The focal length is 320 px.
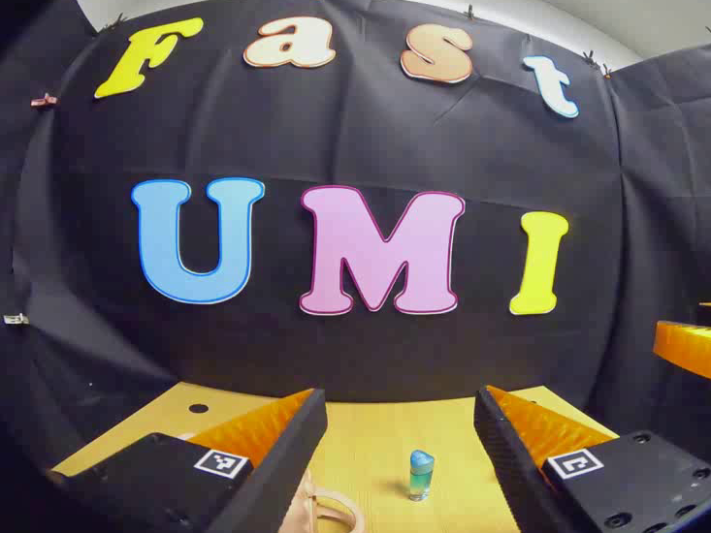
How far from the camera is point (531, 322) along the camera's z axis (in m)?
0.699

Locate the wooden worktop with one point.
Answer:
(451, 438)

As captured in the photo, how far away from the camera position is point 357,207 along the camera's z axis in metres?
0.675

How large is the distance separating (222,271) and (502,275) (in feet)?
2.178

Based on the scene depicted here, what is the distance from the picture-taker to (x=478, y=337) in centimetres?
70.9

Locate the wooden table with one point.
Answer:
[373,438]

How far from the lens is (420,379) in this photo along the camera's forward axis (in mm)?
725

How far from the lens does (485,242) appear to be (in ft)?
2.263

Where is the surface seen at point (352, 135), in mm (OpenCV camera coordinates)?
(-15, -345, 664)

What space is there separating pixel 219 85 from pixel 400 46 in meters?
0.508

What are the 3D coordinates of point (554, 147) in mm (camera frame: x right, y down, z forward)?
(530, -366, 657)

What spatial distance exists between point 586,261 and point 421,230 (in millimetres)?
485

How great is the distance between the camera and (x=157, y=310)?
71.7 centimetres

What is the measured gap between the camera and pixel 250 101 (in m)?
0.640

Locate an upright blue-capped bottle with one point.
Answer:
(422,474)

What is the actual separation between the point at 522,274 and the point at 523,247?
7.8 cm

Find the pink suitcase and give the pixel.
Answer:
(311, 530)

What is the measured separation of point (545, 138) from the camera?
656 mm
